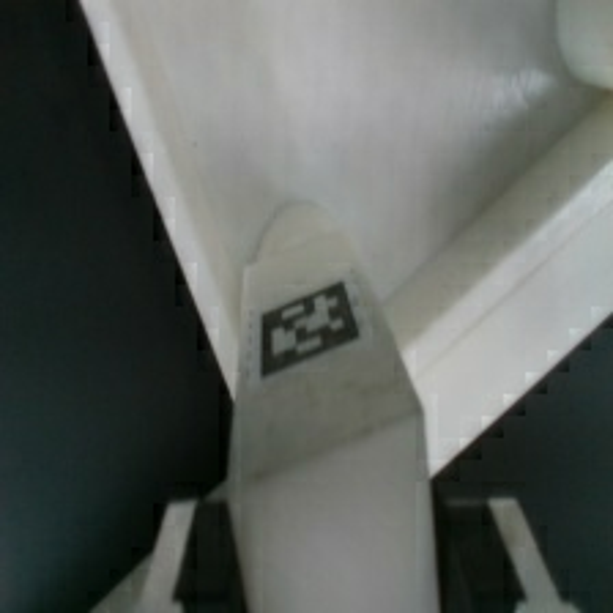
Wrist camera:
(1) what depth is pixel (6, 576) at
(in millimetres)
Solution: I'd say 168 mm.
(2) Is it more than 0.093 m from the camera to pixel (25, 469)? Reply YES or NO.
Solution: YES.
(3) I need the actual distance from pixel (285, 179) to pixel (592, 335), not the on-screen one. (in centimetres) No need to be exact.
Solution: It comes to 12 cm.
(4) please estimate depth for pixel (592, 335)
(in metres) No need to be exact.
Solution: The camera is 0.17 m from pixel (592, 335).
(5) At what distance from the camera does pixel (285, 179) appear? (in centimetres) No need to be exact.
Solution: Estimated at 14 cm.
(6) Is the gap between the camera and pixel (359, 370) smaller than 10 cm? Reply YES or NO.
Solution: YES.
